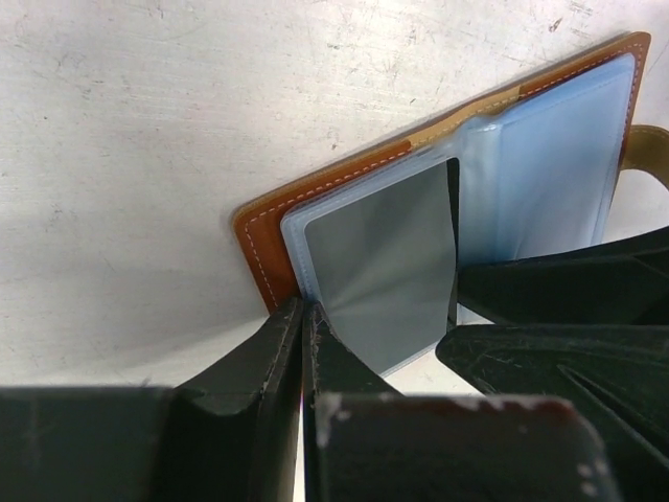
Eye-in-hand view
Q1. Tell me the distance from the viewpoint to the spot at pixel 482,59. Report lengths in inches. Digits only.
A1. 5.5

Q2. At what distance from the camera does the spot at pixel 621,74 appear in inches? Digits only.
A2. 6.5

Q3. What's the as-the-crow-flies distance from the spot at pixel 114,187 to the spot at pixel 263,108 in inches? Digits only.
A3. 1.6

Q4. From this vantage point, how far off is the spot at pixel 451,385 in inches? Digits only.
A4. 9.4

